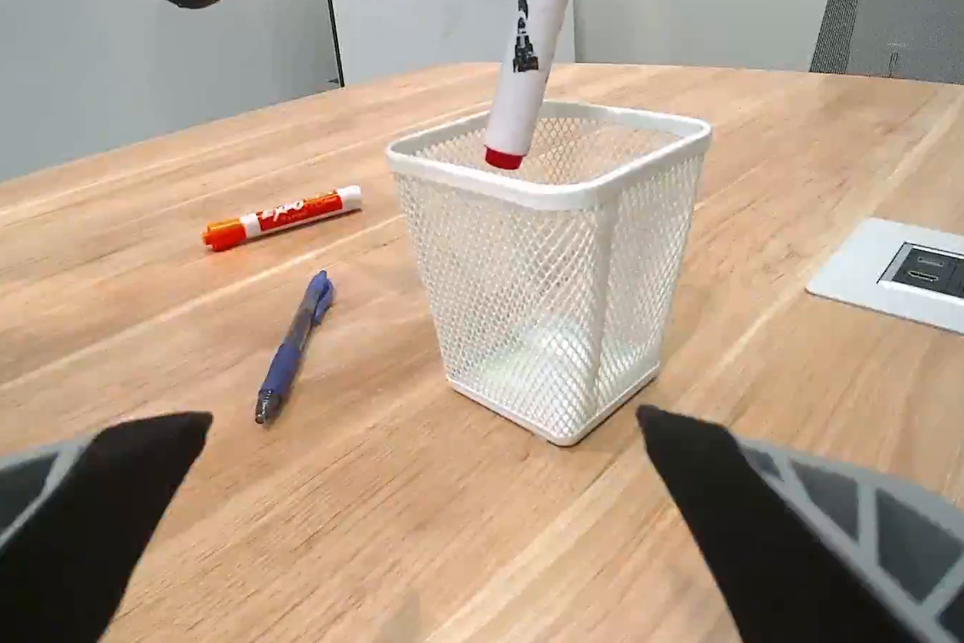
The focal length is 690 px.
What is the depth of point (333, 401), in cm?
30.7
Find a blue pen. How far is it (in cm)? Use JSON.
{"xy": [297, 343], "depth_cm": 34.2}
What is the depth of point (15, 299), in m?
0.448
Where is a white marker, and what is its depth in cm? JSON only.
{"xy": [546, 1], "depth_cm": 23.7}
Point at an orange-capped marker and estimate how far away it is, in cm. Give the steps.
Location: (283, 216)
Edges: (202, 241), (360, 199)
Span in the image = √((360 − 202)² + (241 − 199)²) = 163 px
Actual span ≈ 12.0 cm
Distance = focal length × actual span / span in the image = 690 × 12.0 / 163 = 50.8 cm
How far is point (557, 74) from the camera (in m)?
0.969
